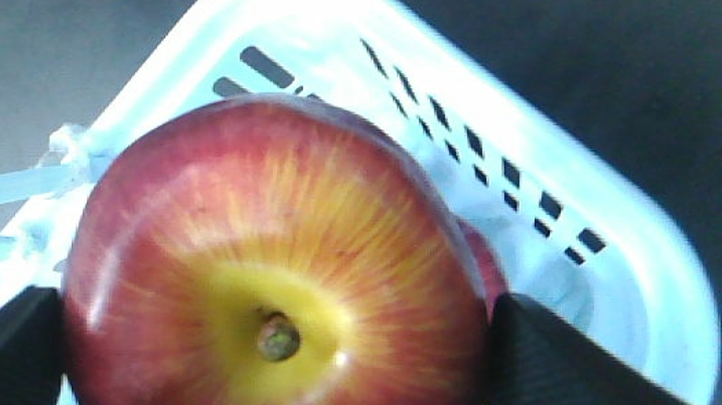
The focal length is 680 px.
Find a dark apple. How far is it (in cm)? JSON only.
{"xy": [273, 287], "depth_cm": 11.0}
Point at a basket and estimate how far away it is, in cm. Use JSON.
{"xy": [301, 26], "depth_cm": 24.7}
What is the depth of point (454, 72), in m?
0.216
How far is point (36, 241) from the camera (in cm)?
25.2
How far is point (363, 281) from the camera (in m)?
0.108
